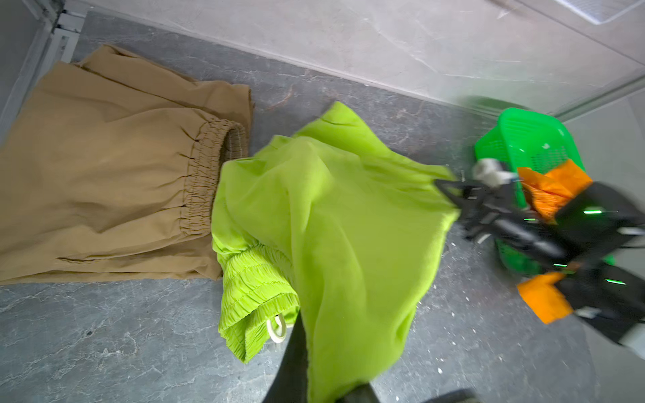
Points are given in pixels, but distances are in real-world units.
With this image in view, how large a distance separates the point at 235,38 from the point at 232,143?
0.217 meters

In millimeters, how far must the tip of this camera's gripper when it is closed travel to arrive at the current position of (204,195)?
290

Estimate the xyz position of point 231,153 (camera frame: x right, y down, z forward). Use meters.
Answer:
(-0.148, -0.060, 0.367)

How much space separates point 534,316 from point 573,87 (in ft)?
1.796

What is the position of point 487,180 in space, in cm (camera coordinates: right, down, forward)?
(29.0, -2.0, 39.6)

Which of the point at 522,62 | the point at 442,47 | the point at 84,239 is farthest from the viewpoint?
the point at 522,62

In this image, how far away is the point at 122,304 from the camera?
29.5 cm

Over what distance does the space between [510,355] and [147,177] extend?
2.418 ft

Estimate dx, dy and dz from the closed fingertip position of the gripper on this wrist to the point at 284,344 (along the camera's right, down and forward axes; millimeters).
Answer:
(-57, 164, 248)

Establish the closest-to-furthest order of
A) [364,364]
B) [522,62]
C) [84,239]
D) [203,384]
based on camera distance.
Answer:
[364,364] < [84,239] < [203,384] < [522,62]

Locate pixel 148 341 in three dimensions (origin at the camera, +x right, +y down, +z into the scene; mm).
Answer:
(-227, 181, 294)

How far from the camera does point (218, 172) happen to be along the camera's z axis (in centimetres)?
33.5

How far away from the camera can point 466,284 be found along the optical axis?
0.479m

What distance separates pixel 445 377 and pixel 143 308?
50.7cm

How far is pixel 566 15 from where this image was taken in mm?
409

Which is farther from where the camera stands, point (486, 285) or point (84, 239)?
point (486, 285)

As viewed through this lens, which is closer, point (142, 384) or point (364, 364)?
point (364, 364)

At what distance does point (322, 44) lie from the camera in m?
0.457

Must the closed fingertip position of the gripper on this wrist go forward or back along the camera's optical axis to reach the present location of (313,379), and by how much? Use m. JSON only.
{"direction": "back", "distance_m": 0.030}

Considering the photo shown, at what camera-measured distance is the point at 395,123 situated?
0.525 metres

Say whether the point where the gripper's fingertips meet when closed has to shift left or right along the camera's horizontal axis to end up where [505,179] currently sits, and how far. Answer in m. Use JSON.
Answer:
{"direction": "right", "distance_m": 0.303}

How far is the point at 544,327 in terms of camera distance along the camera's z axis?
520 millimetres

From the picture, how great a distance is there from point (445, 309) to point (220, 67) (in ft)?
2.018

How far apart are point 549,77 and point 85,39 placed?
37.39 inches

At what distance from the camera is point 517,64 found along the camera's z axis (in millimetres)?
510

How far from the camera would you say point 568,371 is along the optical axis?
511 millimetres

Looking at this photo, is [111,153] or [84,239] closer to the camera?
[84,239]
